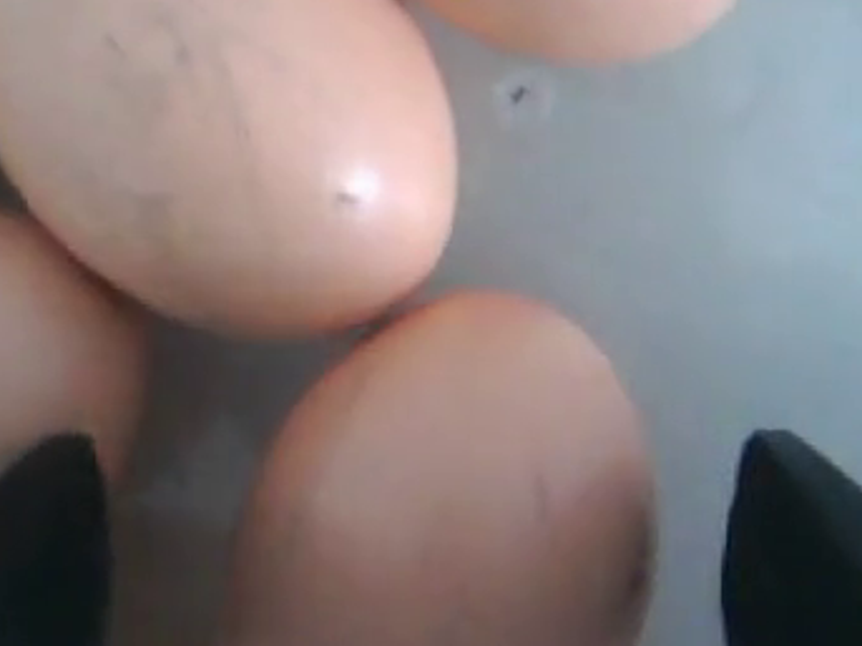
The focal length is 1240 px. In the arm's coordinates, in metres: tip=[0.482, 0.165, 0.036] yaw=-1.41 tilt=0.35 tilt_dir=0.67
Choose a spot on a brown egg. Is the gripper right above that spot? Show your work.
Brown egg: pixel (441, 571)
Going straight down, the gripper lands at: (419, 521)
Offset right in the picture ≈ 0.004 m
Offset up in the picture ≈ -0.001 m
Picture right, in the arm's axes = (cos(yaw), sin(yaw)) = (cos(-1.41), sin(-1.41)) = (0.160, -0.987)
Picture up, in the arm's axes = (-sin(yaw), cos(yaw)) = (0.987, 0.160)
Move = offset right × picture right + offset up × picture up = 0.004 × (0.160, -0.987) + (-0.001) × (0.987, 0.160) = (0.000, -0.004) m
New position = tip + move = (0.482, 0.165) + (0.000, -0.004) = (0.482, 0.161) m
Distance to move = √(0.000² + (-0.004)²) = 0.004 m
Lined up (within 0.02 m)? 0.004 < 0.02, so yes
